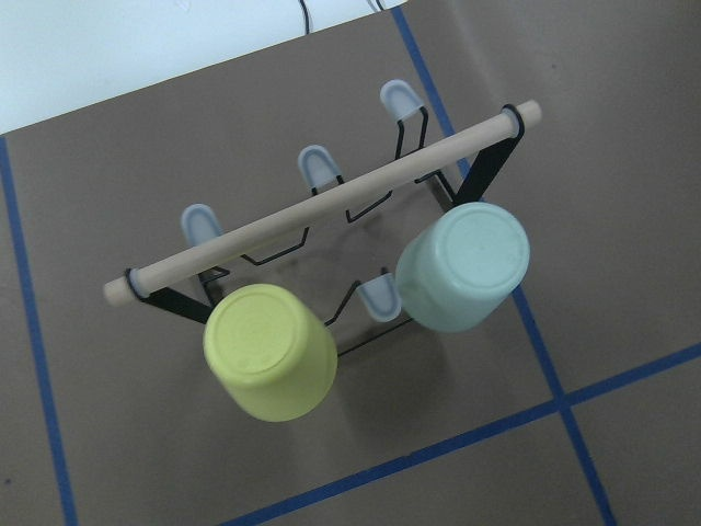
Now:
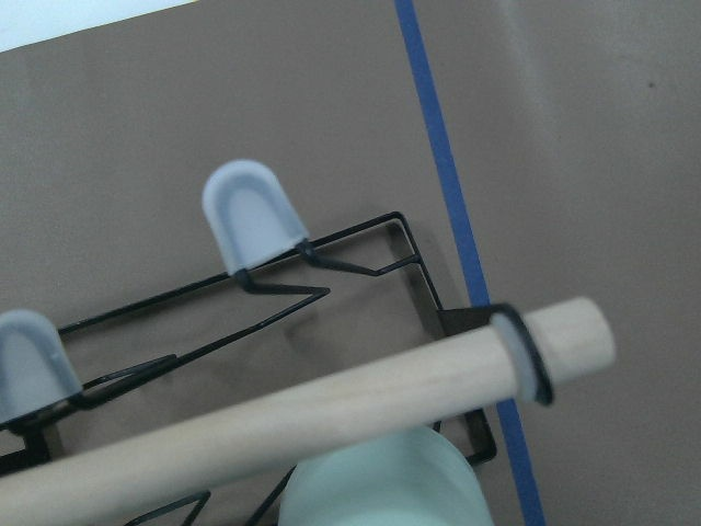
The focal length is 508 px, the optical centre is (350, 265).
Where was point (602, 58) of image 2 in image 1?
[525, 54]
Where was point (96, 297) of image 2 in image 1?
[240, 222]
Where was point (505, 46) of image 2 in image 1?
[468, 52]
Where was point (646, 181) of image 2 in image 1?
[559, 119]
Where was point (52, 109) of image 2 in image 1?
[193, 112]
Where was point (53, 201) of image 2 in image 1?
[202, 167]
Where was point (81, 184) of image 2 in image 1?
[220, 156]
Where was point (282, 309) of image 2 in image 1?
[359, 214]
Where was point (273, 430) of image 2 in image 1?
[435, 152]
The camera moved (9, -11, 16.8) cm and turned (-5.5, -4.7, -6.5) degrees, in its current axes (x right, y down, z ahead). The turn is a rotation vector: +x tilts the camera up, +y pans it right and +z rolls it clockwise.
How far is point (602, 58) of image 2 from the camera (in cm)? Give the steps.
Same point in image 1: (525, 54)
Lens distortion: small
Without the rotation = (525, 54) rotated by (5.5, 4.7, 6.5) degrees = (610, 11)
Disparity in y = 11 − 58 = -47 px
Pixels from centre = 11 − 265 = -254 px
Depth = (focal length × move down − pixels from centre × move ahead) / disparity = (508 × (-11) − (-254) × 16.8) / (-47) = (-5588 − (-4267.2)) / (-47) = -1320.8 / (-47) = 28.1 cm
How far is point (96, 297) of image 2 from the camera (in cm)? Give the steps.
Same point in image 1: (240, 222)
Lens distortion: small
Without the rotation = (240, 222) rotated by (5.5, 4.7, 6.5) degrees = (290, 163)
Disparity in x = 290 − 96 = 194 px
Pixels from centre = 290 − 350 = -60 px
Depth = (focal length × move right − pixels from centre × move ahead) / disparity = (508 × 9 − (-60) × 16.8) / 194 = (4572 − (-1008)) / 194 = 5580 / 194 = 28.8 cm
